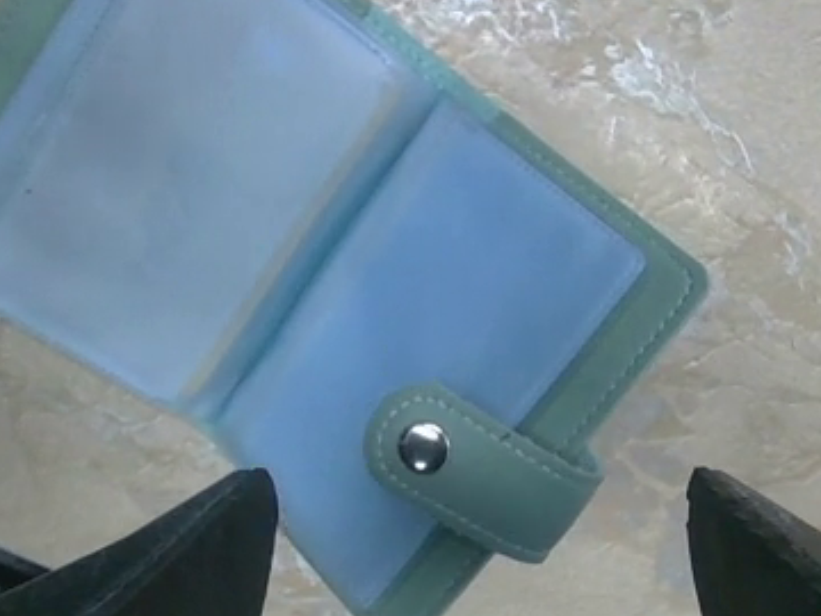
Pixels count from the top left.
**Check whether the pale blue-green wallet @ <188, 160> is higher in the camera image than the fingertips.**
Yes.

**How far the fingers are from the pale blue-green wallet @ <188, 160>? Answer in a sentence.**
The separation between the fingertips and the pale blue-green wallet @ <188, 160> measures 9.6 cm.

